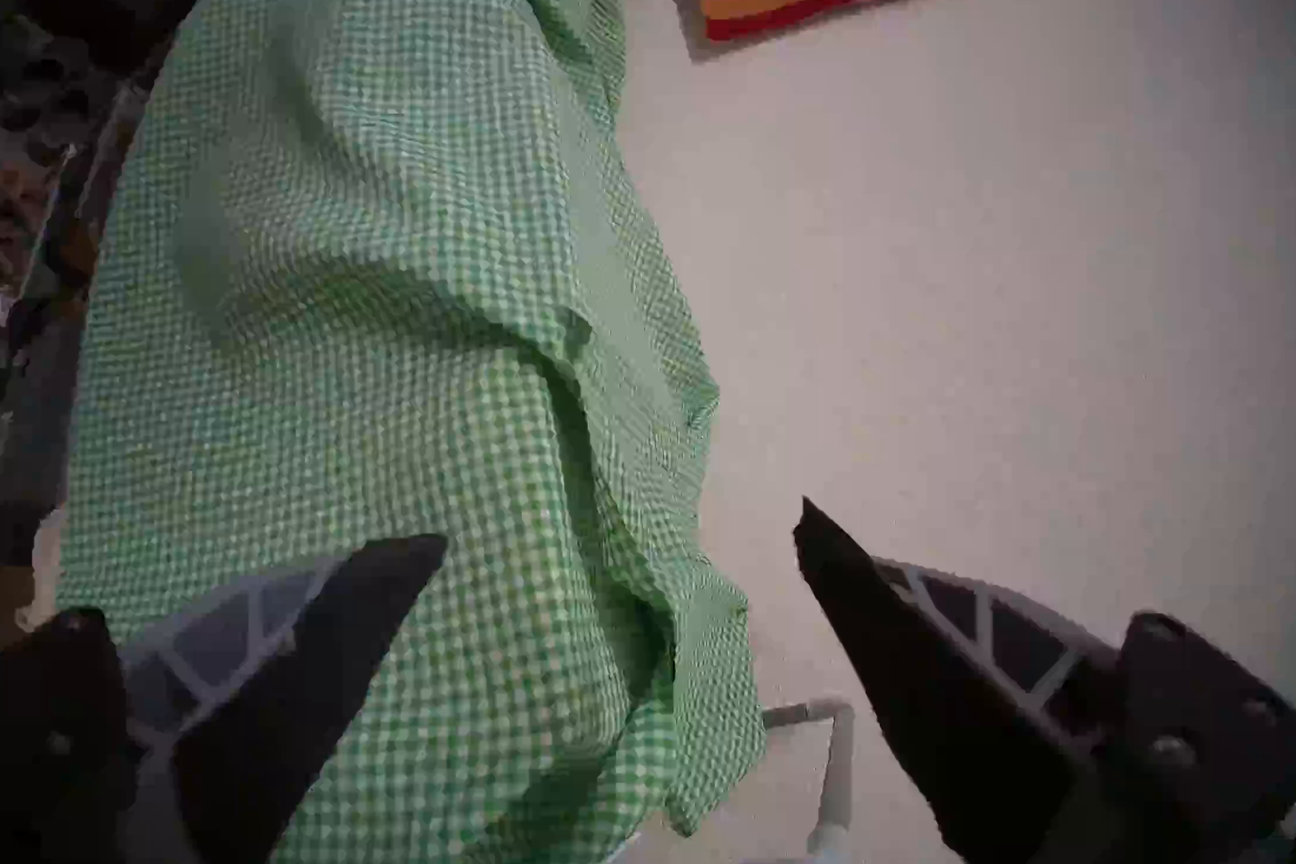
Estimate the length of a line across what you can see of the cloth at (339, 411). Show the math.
Physical size ≈ 40.5 cm
Opposite edges: (74, 447), (704, 362)
Apparent size = √((704 − 74)² + (447 − 362)²) = 636 px
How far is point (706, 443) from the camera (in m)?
0.432
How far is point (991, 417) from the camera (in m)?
0.446
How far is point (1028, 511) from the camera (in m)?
0.414
